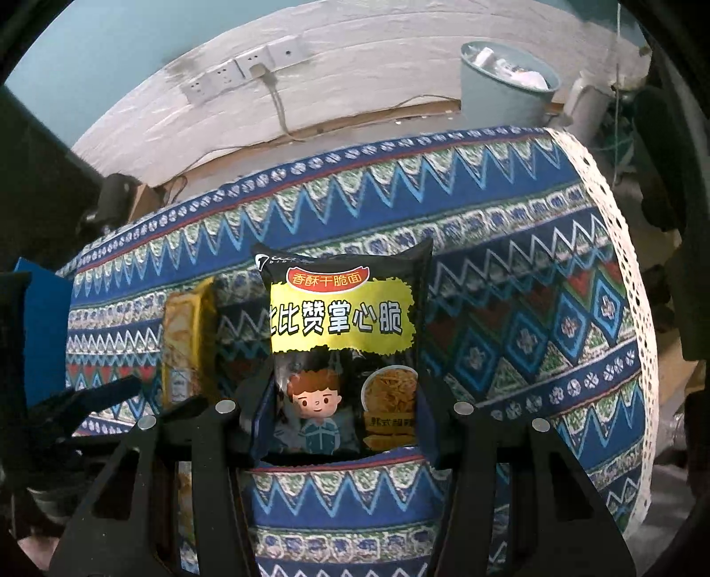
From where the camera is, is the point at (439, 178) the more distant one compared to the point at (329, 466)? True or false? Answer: true
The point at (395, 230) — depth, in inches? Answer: about 7.2 inches
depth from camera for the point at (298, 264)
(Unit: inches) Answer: about 4.3 inches
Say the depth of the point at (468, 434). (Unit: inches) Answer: about 2.4 inches
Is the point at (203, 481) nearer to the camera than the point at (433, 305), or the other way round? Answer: the point at (203, 481)
